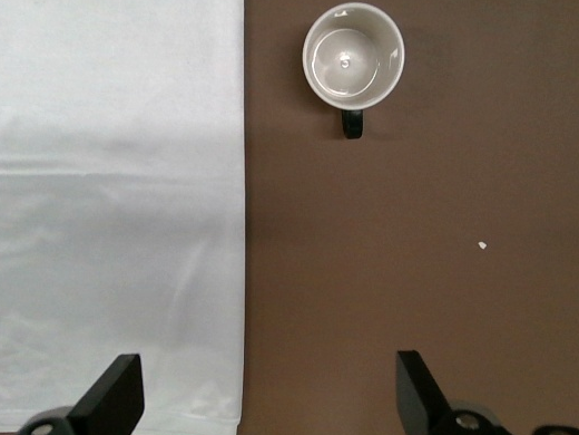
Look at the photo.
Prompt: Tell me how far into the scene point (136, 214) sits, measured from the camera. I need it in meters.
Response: 0.532 meters.

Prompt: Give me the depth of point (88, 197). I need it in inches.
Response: 20.8 inches.

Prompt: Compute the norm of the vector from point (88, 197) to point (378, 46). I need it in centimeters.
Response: 38.4 centimeters.

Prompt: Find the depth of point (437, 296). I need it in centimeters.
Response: 54.5 centimeters.

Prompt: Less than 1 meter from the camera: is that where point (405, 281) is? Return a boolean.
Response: True

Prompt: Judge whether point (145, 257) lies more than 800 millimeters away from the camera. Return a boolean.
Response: False

